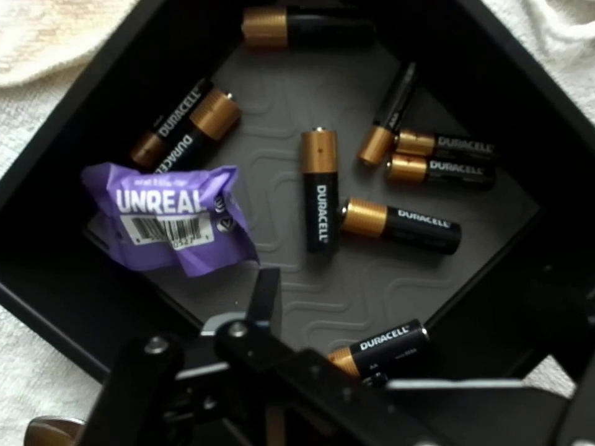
(1) The battery at x=193, y=136 and the point at x=203, y=311: which of them is farther from the lens?
Solution: the point at x=203, y=311
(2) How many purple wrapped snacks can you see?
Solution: Just one
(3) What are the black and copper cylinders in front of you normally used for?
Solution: Powering small electronic devices
(4) How far is the purple wrapper at x=175, y=217 from me, looking through this camera?
Solution: 158 mm
(5) Estimate the camera's range to the point at x=7, y=361.
Solution: 212 mm
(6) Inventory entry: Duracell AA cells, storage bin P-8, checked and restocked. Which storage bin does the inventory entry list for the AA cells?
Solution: Bin P-8
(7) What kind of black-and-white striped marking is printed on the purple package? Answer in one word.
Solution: Barcode
